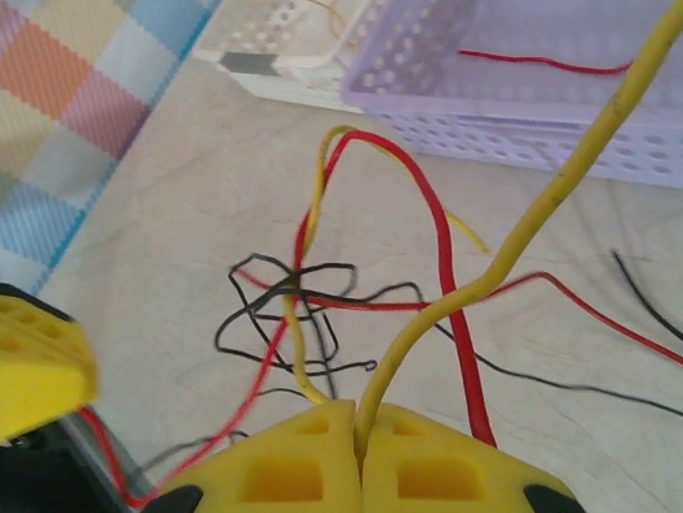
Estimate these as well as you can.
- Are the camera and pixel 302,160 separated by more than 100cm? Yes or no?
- no
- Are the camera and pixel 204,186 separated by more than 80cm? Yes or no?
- no
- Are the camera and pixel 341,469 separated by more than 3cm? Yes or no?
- yes
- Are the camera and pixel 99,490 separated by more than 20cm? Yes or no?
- yes
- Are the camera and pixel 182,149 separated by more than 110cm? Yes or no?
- no
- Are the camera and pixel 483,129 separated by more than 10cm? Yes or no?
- yes
